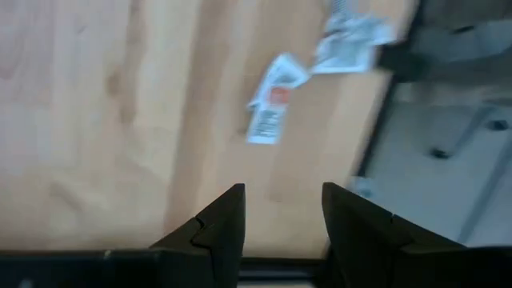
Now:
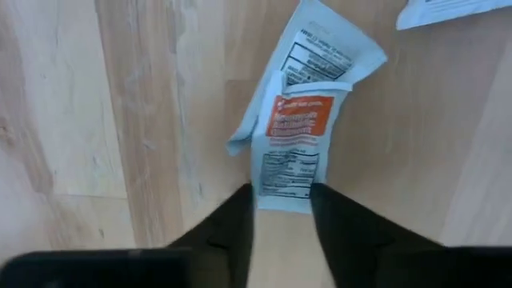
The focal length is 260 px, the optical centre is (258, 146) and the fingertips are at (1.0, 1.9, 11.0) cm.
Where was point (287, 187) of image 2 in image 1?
[265, 131]
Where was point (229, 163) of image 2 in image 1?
[241, 116]
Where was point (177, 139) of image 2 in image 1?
[213, 102]
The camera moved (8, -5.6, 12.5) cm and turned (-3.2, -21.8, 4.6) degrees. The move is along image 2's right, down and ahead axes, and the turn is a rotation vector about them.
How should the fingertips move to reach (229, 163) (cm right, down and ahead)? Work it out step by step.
In image 1: (241, 116)
Lens distortion: small
With the camera's turn undone = (241, 116) rotated by (3.2, 21.8, -4.6) degrees = (340, 97)
Parallax in x = 340 - 229 = 111 px
Pixels from centre = 340 - 258 = 82 px
Depth = (focal length * move right - pixels from centre * move ahead) / parallax = (260 * 8 - 82 * 12.5) / 111 = (2080 - 1025) / 111 = 1055 / 111 = 9.5 cm
Right of the camera = (x - centre x) * depth / focal length = (229 - 258) * 9.5 / 260 = -1.1 cm
Down from the camera = (y - centre y) * depth / focal length = (163 - 146) * 9.5 / 260 = 0.6 cm
Offset = (right, down, depth) - fingertips = (-1.1, 0.6, 9.5) - (1.0, 1.9, 11.0) = (-2.1, -1.3, -1.5) cm
Would the fingertips close on that exact spot? maybe
